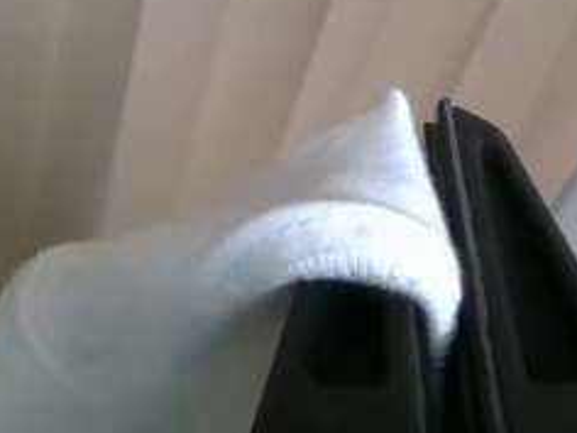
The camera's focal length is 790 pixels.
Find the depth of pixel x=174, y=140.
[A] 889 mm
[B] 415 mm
A
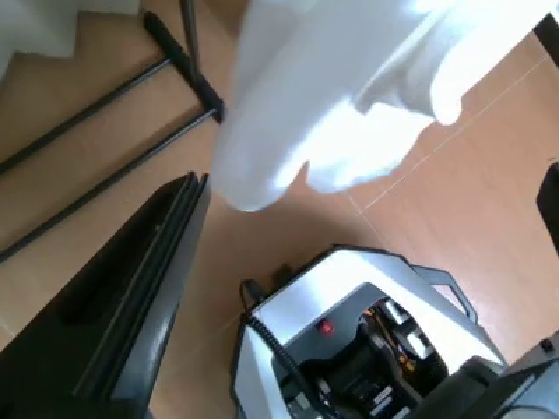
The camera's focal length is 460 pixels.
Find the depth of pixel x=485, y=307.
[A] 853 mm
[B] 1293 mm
B
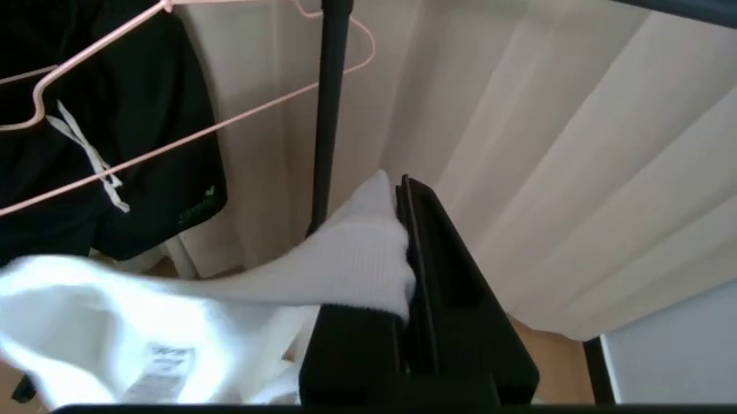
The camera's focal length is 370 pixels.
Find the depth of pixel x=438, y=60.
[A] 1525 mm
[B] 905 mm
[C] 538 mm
C
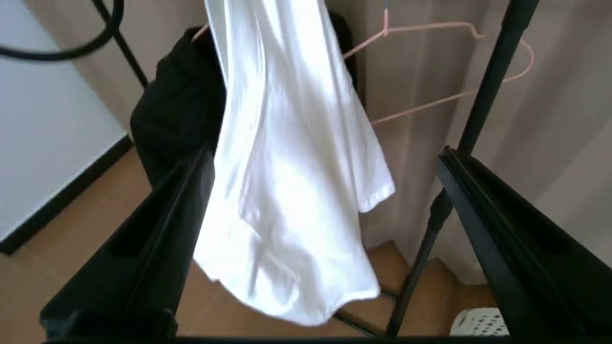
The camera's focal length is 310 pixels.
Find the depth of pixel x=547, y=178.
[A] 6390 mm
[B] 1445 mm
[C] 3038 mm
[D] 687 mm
D
